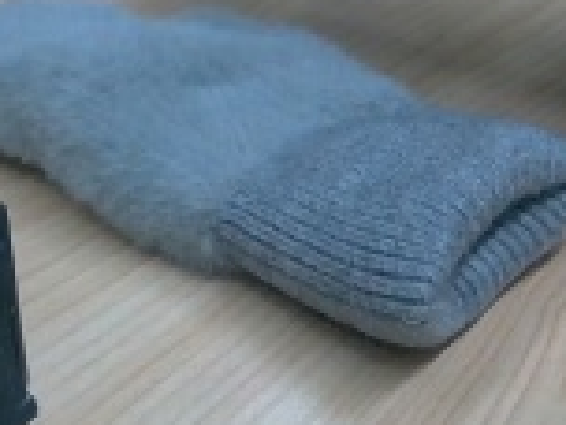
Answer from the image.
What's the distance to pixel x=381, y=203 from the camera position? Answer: Around 0.180 meters.
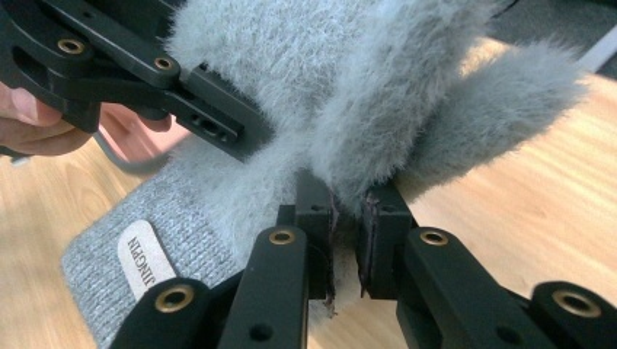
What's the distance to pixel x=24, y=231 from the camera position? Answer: Around 0.333 meters.
